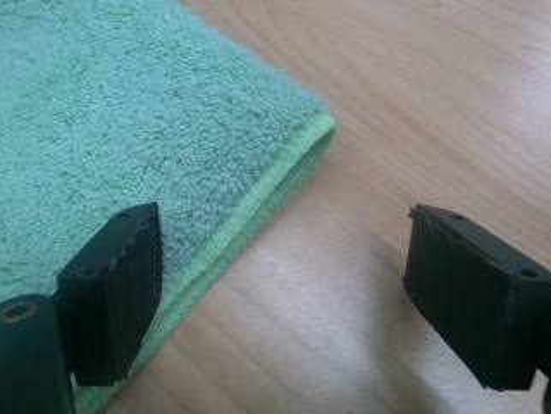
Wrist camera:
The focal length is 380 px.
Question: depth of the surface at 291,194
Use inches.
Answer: 4.7

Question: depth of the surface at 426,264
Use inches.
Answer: 3.4

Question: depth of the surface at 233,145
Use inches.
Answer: 3.8

